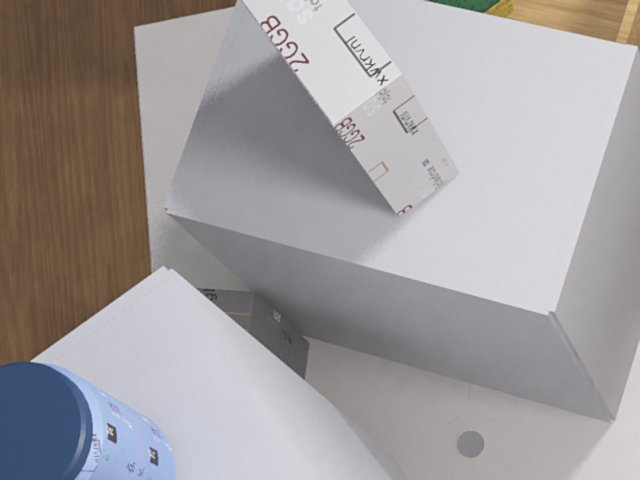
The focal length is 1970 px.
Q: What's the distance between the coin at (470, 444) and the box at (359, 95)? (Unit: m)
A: Approx. 0.61m.
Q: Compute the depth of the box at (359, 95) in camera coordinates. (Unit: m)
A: Approx. 1.28m.
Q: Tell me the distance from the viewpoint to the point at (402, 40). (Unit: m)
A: Approx. 1.51m.
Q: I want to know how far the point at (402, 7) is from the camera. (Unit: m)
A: Approx. 1.52m.
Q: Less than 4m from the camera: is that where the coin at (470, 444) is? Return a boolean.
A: True
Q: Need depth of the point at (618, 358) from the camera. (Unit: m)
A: Approx. 1.72m.
